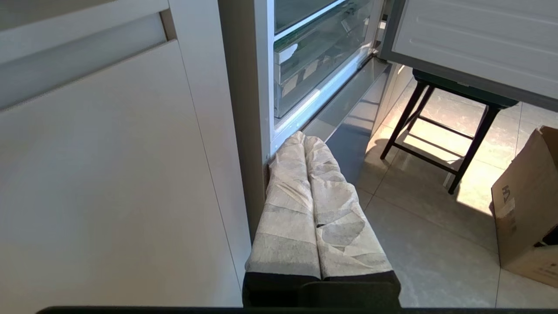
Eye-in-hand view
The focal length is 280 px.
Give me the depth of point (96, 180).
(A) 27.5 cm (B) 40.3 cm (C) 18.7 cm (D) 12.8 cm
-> A
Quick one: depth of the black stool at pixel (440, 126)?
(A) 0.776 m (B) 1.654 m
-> B
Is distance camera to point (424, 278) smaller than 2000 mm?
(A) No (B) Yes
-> B
